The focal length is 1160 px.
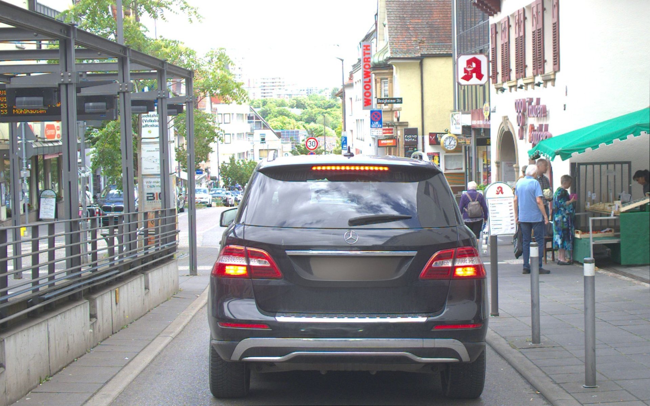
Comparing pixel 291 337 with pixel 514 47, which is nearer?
pixel 291 337

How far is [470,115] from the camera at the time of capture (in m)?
48.4

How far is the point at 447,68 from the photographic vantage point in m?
56.8

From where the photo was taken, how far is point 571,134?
21832mm

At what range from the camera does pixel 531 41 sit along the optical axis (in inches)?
1011

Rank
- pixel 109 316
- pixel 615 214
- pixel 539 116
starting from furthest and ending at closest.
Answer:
pixel 539 116 > pixel 615 214 > pixel 109 316

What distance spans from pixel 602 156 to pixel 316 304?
1485cm

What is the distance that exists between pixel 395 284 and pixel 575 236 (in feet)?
43.2

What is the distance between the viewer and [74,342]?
9474mm

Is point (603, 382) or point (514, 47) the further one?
point (514, 47)

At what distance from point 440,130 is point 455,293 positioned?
1966 inches

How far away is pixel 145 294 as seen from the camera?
12786 millimetres

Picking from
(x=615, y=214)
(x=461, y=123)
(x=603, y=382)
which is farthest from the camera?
(x=461, y=123)

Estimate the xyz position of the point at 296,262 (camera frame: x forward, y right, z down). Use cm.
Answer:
(736, -17, 40)

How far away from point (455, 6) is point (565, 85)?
36.8m

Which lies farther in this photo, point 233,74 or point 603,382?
point 233,74

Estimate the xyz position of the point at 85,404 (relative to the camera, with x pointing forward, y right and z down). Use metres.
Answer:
(8.06, -1.65, 1.42)

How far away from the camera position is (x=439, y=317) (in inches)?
289

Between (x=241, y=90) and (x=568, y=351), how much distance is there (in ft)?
41.6

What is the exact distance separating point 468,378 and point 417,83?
49.5 metres

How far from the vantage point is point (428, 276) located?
286 inches

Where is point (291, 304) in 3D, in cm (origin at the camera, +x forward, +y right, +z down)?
(733, -20, 66)

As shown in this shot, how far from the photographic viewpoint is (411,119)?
5692 cm
